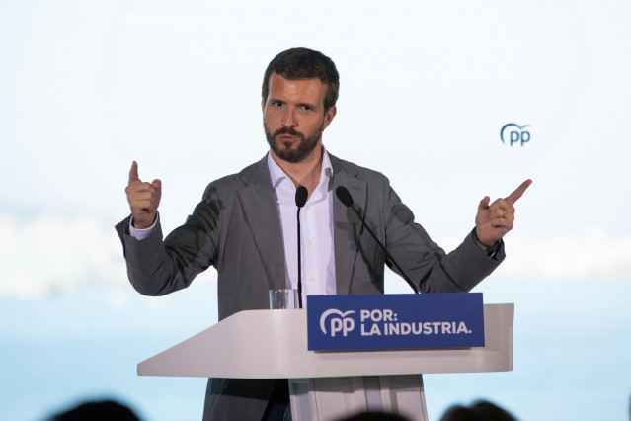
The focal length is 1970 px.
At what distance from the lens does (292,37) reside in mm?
10102

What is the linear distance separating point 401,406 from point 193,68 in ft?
15.9

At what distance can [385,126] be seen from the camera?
10219mm

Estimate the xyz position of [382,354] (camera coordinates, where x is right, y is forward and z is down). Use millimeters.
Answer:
(167, 4895, 357)

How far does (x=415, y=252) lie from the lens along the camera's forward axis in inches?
264

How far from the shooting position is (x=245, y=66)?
10.0m

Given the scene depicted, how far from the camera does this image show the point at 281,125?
6.73 m

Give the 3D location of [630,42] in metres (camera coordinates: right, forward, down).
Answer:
(1.76, 11.00, -0.94)

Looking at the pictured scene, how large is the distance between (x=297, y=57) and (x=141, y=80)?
319cm

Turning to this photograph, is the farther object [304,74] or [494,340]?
[304,74]

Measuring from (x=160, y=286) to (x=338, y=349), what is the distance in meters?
1.31

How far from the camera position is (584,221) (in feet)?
35.0

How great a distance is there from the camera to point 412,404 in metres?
5.37

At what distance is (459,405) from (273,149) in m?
2.69

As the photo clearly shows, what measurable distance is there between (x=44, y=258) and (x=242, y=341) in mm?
5124

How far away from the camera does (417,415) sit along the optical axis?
532 cm

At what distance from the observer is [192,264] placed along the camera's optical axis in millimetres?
6383

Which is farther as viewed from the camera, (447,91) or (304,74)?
(447,91)

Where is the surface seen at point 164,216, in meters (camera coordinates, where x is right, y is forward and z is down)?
(-0.74, 9.62, 0.03)

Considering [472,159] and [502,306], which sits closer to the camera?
[502,306]

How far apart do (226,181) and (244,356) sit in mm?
2048

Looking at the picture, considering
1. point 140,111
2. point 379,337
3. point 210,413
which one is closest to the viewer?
point 379,337

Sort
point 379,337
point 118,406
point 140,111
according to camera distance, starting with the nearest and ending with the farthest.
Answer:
point 118,406, point 379,337, point 140,111
